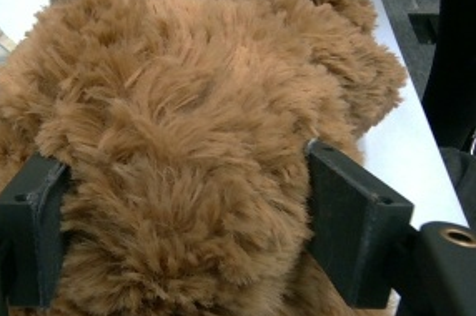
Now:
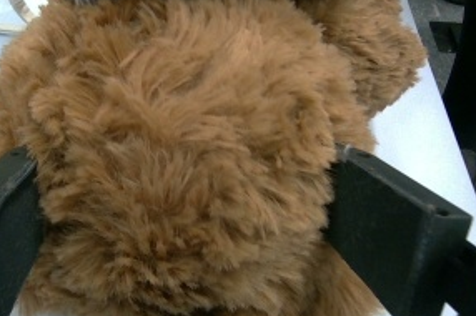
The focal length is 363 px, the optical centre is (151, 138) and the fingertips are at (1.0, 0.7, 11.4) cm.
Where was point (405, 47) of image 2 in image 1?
[382, 66]
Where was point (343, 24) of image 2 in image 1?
[315, 43]
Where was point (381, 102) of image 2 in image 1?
[364, 121]
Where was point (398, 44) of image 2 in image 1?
[374, 62]
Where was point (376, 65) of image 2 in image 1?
[352, 82]
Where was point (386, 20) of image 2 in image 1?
[361, 39]
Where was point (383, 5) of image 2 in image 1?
[357, 13]
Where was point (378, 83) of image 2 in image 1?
[357, 102]
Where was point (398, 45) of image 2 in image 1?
[375, 64]
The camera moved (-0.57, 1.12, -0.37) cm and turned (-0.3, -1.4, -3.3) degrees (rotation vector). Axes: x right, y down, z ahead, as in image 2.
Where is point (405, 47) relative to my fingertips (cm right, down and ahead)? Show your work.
In image 1: (382, 66)
Lens distortion: small
Without the rotation = (382, 66) rotated by (0.3, 1.4, 3.3) degrees = (399, 77)
Disparity in y = 77 − 47 = 30 px
Pixels from centre = 77 − 138 = -61 px
Depth = (focal length × move down − pixels from centre × move ahead) ÷ disparity = (363 × 1.12 − (-61) × (-0.37)) ÷ 30 = (406.56 − 22.57) ÷ 30 = 383.99 ÷ 30 = 12.8 cm
Right of the camera ≈ 9.1 cm
Down from the camera ≈ -3.3 cm
Offset = (right, down, depth) − fingertips = (9.1, -3.3, 12.8) − (1.0, 0.7, 11.4) = (8.1, -4.0, 1.4) cm
Between the fingers? no
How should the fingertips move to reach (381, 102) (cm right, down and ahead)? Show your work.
In image 1: (364, 121)
Lens distortion: small
Without the rotation = (364, 121) rotated by (0.3, 1.4, 3.3) degrees = (377, 132)
Disparity in y = 132 − 102 = 30 px
Pixels from centre = 132 − 138 = -6 px
Depth = (focal length × move down − pixels from centre × move ahead) ÷ disparity = (363 × 1.12 − (-6) × (-0.37)) ÷ 30 = (406.56 − 2.22) ÷ 30 = 404.34 ÷ 30 = 13.5 cm
Right of the camera ≈ 8.7 cm
Down from the camera ≈ -1.4 cm
Offset = (right, down, depth) − fingertips = (8.7, -1.4, 13.5) − (1.0, 0.7, 11.4) = (7.7, -2.1, 2.1) cm
Between the fingers? no
